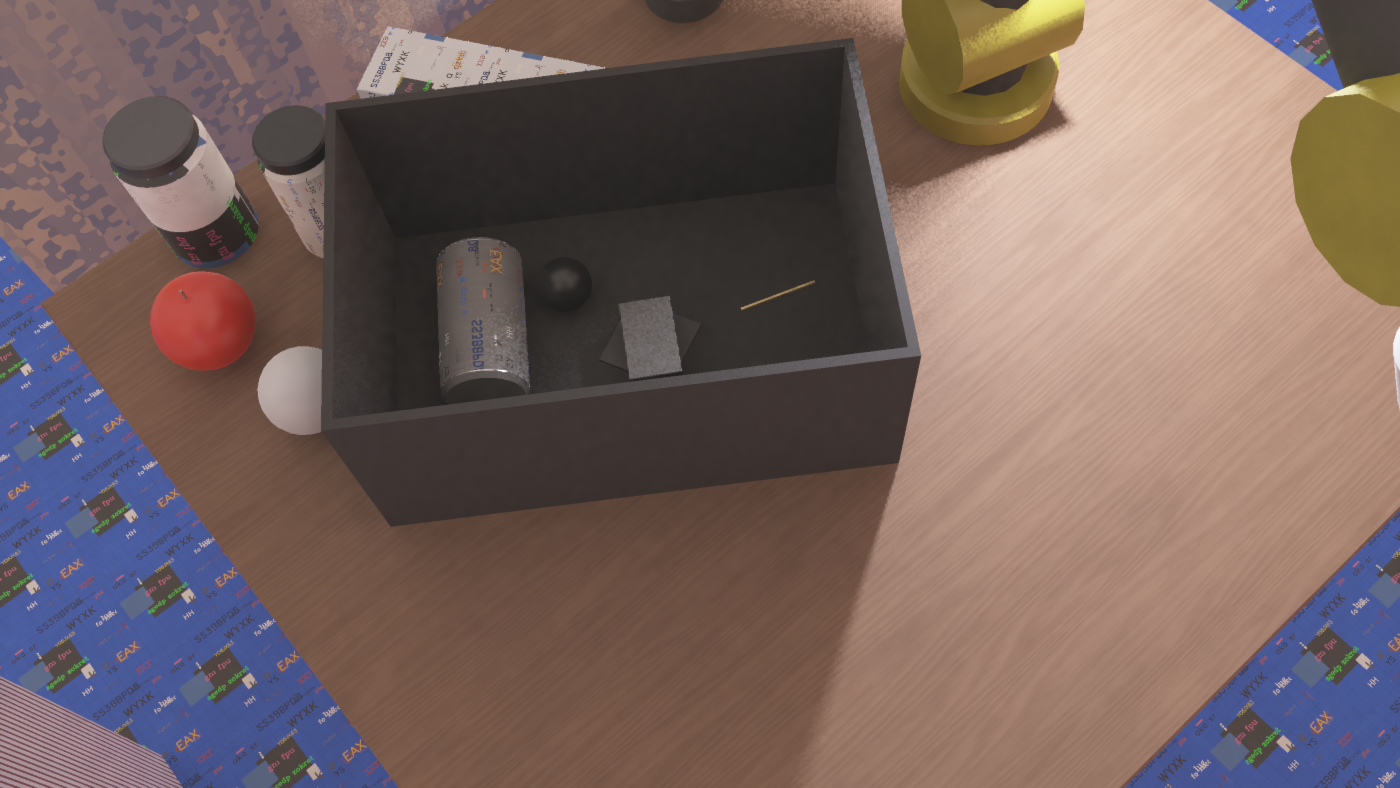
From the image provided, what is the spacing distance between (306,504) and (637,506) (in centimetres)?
24.9

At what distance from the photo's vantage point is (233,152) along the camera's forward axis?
151.1 centimetres

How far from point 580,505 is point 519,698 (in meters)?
0.148

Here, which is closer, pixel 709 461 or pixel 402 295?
pixel 709 461

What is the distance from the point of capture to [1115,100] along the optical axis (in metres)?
1.130

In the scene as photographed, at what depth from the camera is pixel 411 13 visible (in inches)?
61.02

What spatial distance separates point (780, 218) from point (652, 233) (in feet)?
0.345

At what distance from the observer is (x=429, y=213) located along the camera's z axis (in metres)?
1.076

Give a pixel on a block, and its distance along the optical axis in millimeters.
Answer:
(650, 339), 1009 millimeters

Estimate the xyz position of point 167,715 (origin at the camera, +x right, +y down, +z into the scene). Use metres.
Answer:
(-0.731, 0.441, 1.836)

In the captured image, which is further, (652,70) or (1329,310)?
(1329,310)

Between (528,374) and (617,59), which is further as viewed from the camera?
(617,59)

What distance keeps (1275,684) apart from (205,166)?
148.3 cm

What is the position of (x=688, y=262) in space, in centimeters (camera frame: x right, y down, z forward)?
(-0.9, -10.6, 107.6)

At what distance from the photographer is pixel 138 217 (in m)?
1.481

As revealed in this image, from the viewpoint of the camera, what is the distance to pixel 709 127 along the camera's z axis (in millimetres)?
1018

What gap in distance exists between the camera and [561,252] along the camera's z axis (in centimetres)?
108.7

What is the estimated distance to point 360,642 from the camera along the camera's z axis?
0.953m
